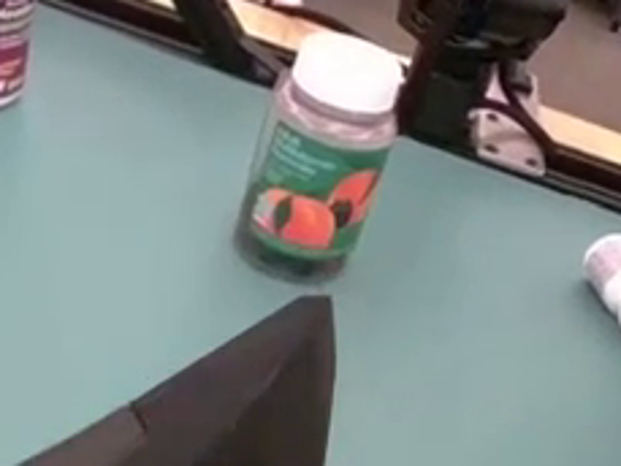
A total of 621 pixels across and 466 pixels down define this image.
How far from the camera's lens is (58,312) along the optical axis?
39.2 cm

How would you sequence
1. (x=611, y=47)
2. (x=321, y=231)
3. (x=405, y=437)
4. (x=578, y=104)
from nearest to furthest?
(x=405, y=437) → (x=321, y=231) → (x=578, y=104) → (x=611, y=47)

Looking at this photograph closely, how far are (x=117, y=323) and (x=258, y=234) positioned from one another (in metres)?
0.082

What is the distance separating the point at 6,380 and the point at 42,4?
1.115 ft

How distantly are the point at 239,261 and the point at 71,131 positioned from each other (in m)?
0.130

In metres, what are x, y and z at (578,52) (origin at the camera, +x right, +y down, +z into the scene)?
(1.127, -0.756, 3.541)

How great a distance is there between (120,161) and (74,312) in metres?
0.125

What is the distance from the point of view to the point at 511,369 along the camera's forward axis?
435 mm

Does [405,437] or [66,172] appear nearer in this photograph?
[405,437]

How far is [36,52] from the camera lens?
0.565 meters

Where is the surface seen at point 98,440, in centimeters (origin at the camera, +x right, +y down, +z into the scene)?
(-1.6, 1.6, 7.3)

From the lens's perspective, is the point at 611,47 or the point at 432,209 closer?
the point at 432,209

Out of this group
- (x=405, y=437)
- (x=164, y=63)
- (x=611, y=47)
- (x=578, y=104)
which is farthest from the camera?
(x=611, y=47)

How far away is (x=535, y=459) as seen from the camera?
389mm

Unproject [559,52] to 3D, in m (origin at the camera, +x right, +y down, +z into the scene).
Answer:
(1.023, -0.739, 3.472)

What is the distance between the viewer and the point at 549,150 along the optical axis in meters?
0.612

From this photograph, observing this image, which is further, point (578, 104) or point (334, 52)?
point (578, 104)

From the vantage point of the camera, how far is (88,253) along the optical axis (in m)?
0.427

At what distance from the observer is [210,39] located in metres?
0.586

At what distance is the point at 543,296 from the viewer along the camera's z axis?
49.6 centimetres

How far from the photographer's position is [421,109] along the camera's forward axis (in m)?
0.591

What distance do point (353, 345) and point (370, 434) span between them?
0.177 ft

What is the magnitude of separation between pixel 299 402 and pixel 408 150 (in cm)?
51.1
